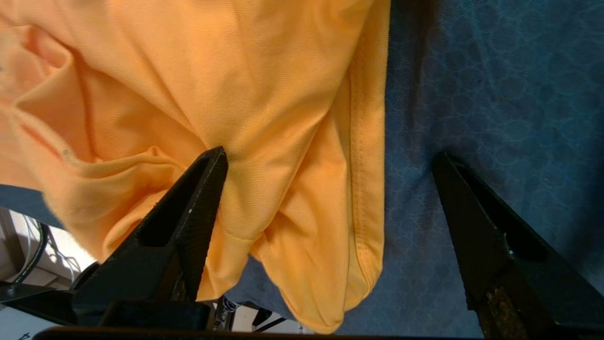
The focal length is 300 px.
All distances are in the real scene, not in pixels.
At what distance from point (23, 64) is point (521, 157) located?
7.74 inches

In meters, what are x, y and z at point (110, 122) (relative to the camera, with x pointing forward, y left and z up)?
(0.126, 0.081, 0.021)

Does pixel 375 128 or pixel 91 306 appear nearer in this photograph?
pixel 91 306

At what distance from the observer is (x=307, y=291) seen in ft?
0.442

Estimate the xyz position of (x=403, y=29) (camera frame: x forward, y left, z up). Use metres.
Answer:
(0.109, -0.036, 0.051)

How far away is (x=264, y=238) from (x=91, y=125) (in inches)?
3.45

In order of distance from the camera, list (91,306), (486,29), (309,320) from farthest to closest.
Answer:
1. (309,320)
2. (486,29)
3. (91,306)

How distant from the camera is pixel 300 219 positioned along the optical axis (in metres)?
0.127

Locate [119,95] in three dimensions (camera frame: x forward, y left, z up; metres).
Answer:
(0.124, 0.076, 0.031)

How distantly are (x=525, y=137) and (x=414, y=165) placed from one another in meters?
0.041

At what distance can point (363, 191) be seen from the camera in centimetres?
12.9

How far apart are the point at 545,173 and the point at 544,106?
0.089 ft

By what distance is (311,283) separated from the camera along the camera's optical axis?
0.439 feet

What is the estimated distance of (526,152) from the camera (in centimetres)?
11.4

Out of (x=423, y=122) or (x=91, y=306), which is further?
(x=423, y=122)

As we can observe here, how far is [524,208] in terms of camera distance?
4.84 inches

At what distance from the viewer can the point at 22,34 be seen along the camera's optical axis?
115mm

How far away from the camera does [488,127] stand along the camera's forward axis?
0.113 meters

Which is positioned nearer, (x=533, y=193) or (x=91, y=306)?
(x=91, y=306)

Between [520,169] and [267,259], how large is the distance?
0.113 meters

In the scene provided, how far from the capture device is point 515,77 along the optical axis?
10.4 cm

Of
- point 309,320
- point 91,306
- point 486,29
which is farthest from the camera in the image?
point 309,320

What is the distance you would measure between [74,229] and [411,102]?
13.9 centimetres
